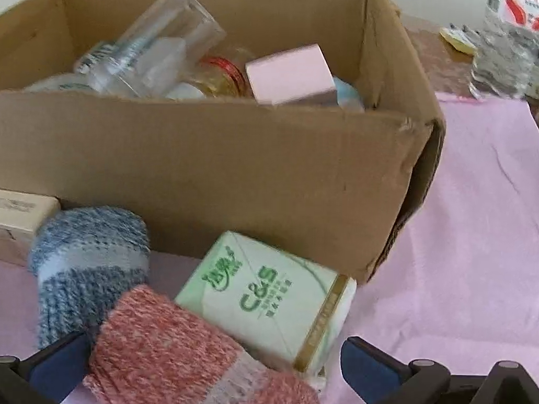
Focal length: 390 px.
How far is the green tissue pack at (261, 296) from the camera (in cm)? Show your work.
True size ≈ 6.4 cm
Endpoints: (199, 264), (337, 335)
Apparent size = sqrt((337 - 199)^2 + (335 - 264)^2) = 155 px
Depth = focal length * true size / apparent size = 390 * 6.4 / 155 = 16.1 cm
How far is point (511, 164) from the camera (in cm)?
25.3
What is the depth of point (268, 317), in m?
0.147
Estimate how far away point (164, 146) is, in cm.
14.7
